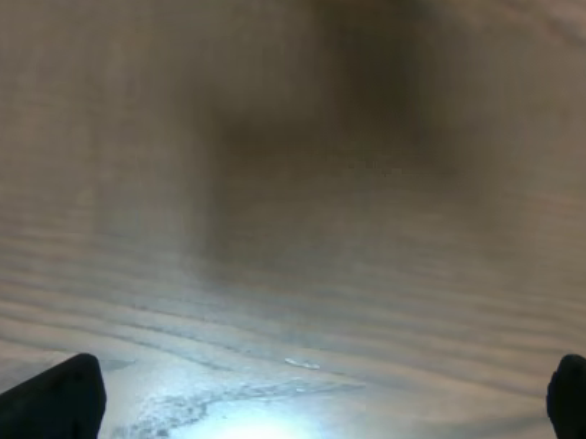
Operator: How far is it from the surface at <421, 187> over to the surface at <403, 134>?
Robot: 2.8 cm.
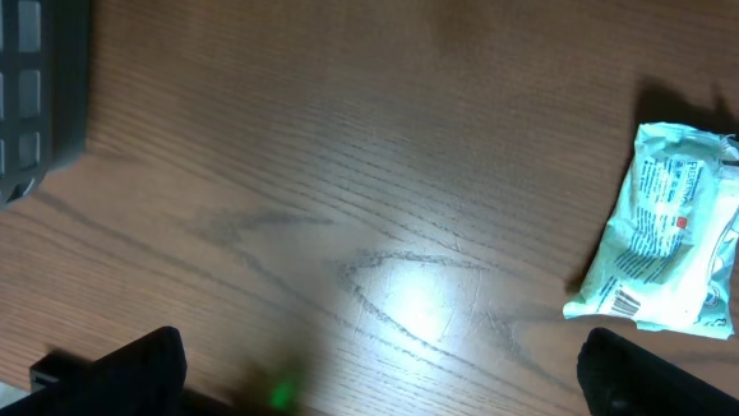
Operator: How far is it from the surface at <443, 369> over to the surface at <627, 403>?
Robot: 24.0 cm.
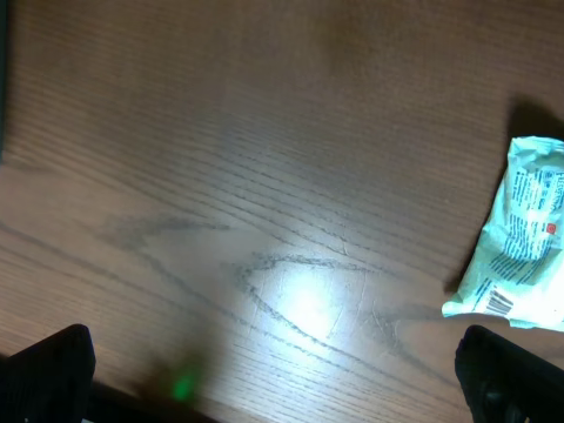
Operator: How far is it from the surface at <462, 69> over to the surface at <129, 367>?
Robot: 35.1 cm.
